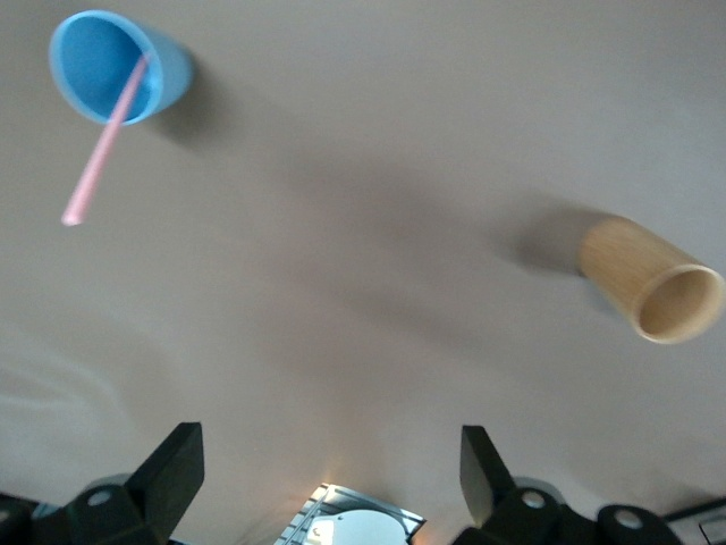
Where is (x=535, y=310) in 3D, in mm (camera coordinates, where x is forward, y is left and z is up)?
(548, -213, -45)

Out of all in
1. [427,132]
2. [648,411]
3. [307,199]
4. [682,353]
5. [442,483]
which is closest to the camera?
[427,132]

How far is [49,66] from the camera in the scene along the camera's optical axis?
425 mm

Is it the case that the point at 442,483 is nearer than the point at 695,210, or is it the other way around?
the point at 695,210

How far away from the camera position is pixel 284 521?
0.74 metres

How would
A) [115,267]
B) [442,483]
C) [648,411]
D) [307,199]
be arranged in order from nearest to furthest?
1. [307,199]
2. [115,267]
3. [648,411]
4. [442,483]

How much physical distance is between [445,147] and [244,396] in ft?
1.40

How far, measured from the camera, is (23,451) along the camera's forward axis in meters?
0.66

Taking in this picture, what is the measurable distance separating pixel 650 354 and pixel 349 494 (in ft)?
1.61

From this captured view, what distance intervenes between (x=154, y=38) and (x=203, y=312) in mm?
313

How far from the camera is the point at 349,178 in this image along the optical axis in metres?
0.47

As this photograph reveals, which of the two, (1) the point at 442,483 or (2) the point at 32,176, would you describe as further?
(1) the point at 442,483

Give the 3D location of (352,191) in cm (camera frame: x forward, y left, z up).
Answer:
(48.1, 1.5, 9.1)

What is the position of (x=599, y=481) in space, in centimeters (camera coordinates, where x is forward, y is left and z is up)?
(69.3, -37.2, -33.1)

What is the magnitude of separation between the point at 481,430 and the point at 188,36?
1.440 feet

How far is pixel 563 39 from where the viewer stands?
1.348 ft

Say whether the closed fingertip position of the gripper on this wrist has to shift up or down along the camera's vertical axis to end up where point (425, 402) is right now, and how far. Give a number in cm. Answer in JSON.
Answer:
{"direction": "down", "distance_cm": 12.1}

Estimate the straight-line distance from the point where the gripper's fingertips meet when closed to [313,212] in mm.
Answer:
355

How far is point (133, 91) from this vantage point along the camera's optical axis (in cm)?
36.8

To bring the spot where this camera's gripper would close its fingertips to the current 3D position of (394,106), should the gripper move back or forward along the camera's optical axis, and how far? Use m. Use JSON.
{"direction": "forward", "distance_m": 0.276}

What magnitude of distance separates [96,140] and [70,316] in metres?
0.24

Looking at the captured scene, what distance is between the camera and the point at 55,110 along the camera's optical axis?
443 mm

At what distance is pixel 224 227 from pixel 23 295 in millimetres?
280

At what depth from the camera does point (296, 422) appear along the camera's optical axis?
636 millimetres

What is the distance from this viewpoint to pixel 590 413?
2.055 ft

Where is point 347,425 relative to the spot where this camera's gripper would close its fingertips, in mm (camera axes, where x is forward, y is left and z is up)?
(474, 16, -160)
